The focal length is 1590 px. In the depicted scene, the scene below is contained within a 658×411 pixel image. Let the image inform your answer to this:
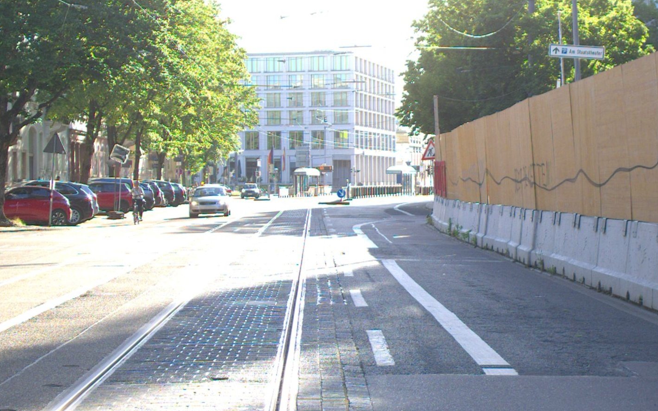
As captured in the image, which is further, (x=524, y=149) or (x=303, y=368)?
(x=524, y=149)

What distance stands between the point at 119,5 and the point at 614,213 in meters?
32.2

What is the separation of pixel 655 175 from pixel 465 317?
12.6 feet

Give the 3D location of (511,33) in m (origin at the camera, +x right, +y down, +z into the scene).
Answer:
(7.91, -7.40, 69.08)

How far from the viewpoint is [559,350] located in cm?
1431

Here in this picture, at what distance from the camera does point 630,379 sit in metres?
12.4

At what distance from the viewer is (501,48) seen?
230 feet

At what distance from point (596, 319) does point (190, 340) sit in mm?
5075

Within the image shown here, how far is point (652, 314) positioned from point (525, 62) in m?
52.5

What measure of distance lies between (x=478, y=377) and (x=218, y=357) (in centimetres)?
259

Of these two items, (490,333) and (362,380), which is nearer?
(362,380)

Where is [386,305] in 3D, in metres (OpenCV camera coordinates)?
(0.70, 1.20, 19.26)

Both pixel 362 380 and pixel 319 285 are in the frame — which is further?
pixel 319 285

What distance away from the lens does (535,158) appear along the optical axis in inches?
1199

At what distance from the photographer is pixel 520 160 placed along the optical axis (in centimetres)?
3356

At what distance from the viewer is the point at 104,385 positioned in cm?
1211

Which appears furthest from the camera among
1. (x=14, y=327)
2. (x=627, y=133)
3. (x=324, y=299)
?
(x=627, y=133)

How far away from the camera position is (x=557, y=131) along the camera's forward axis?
90.4 feet

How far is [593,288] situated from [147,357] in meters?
10.7

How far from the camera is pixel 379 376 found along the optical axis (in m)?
12.4

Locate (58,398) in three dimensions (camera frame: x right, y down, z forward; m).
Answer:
(-1.88, 1.33, 11.11)

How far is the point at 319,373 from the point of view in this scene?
490 inches

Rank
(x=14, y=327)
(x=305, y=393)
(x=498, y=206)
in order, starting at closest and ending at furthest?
1. (x=305, y=393)
2. (x=14, y=327)
3. (x=498, y=206)
